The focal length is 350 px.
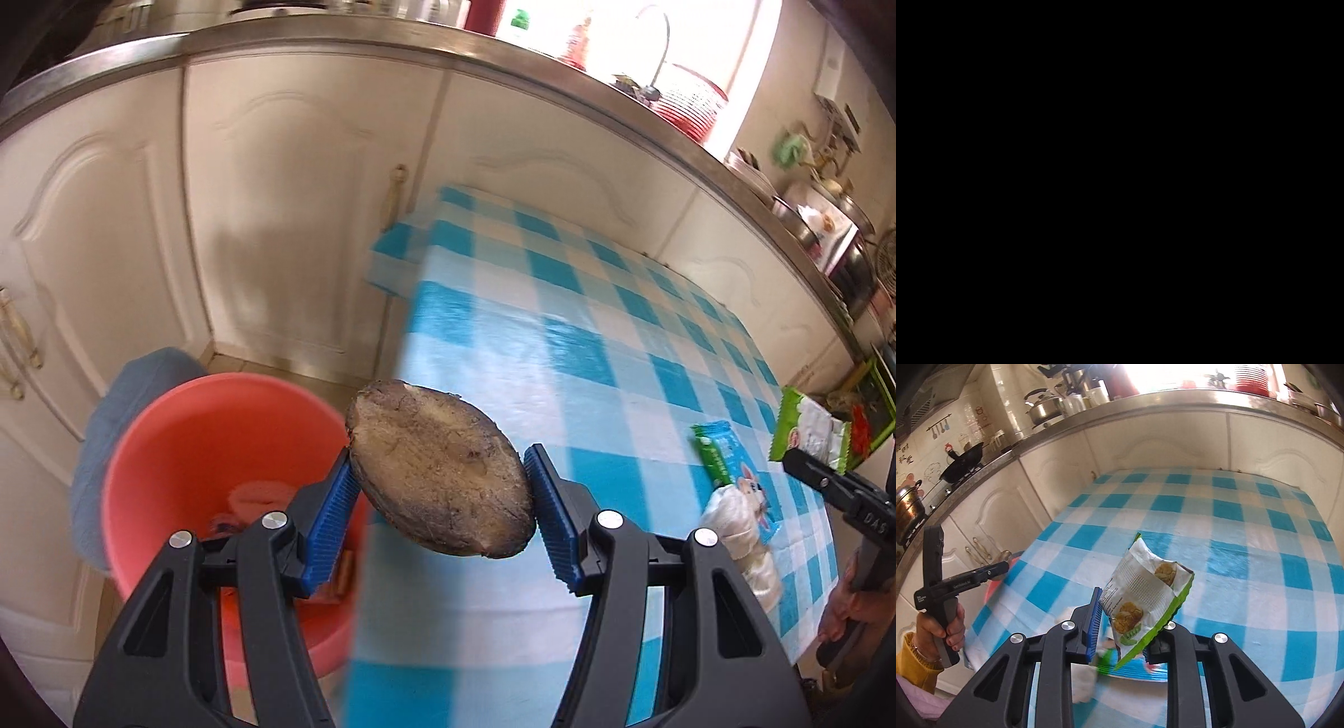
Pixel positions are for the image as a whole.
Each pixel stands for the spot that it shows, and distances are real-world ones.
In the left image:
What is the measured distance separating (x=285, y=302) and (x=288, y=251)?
0.123 m

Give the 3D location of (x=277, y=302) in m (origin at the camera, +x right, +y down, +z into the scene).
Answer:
(-0.325, -0.125, 0.617)

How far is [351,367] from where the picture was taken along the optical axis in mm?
745

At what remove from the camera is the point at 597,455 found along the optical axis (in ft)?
0.592

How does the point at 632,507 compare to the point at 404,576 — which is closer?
the point at 404,576

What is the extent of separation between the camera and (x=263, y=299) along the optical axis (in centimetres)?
61.3

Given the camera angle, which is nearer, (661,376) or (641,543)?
(641,543)

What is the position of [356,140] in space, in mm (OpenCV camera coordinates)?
(-118, -309, 389)

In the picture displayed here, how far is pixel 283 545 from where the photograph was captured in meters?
0.069

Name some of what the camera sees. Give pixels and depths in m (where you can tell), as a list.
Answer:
- red bin (213, 447): 0.261 m
- steel counter (391, 50)
- checked tablecloth (589, 347): 0.248 m
- white crumpled tissue (739, 531)

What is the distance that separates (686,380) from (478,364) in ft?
0.725

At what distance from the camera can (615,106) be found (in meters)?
0.300

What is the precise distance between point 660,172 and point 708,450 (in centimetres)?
40.6

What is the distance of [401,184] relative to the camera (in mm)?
436

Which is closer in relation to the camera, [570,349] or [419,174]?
[570,349]

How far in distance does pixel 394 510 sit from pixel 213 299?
73.8 cm

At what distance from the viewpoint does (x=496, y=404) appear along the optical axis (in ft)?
0.610

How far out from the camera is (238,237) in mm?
504
